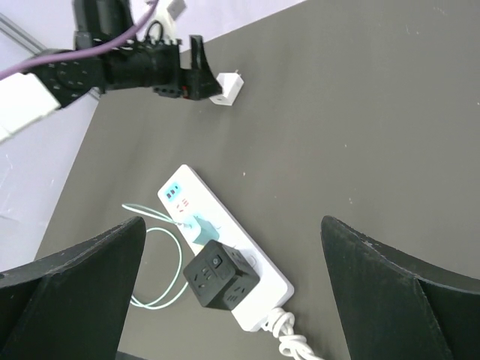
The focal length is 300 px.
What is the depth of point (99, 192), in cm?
70.9
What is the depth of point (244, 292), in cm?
36.5
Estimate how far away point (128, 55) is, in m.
0.406
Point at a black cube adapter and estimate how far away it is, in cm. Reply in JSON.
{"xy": [219, 274], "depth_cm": 34.0}
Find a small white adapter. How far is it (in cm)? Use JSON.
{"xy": [230, 82], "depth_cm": 58.3}
